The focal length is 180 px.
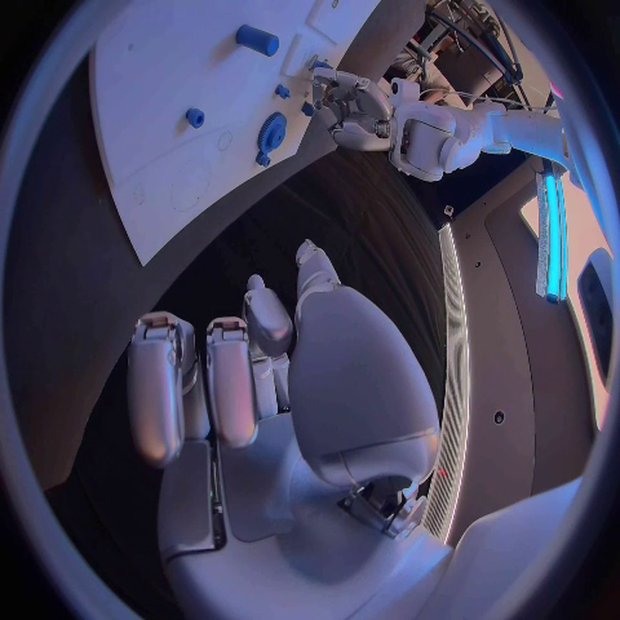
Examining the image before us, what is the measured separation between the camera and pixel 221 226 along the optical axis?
323 mm

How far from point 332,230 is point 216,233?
65.9cm

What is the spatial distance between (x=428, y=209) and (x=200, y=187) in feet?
12.047

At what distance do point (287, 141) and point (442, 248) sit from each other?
3.065 meters

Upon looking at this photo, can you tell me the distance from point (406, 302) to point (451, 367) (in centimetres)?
79.6

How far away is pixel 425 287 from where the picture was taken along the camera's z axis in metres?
1.382

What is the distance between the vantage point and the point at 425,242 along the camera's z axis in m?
1.805

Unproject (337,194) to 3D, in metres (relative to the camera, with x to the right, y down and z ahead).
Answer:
(0.207, -0.587, 1.003)

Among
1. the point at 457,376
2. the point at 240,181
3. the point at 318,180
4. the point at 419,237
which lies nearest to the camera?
the point at 240,181

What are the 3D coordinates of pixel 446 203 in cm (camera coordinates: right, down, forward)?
(256.5, -155.6, 232.7)

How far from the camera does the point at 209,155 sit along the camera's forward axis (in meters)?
0.159

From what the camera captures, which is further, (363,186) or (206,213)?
(363,186)

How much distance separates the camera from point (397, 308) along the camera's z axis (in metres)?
1.019

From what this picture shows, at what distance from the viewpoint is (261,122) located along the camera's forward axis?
0.191m

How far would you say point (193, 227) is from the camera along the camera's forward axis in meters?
0.238

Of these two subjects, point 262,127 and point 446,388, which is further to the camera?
point 446,388

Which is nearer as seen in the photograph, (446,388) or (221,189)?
(221,189)

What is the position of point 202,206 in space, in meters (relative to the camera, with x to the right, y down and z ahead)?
(-0.148, -0.120, 0.209)

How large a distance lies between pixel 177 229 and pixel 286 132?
240 mm

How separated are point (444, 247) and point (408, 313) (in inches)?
83.14

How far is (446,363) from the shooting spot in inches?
49.07

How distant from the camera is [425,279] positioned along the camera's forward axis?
1.437m

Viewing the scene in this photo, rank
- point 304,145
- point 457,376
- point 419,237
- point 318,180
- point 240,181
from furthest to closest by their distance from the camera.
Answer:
point 419,237 > point 457,376 > point 318,180 > point 304,145 > point 240,181
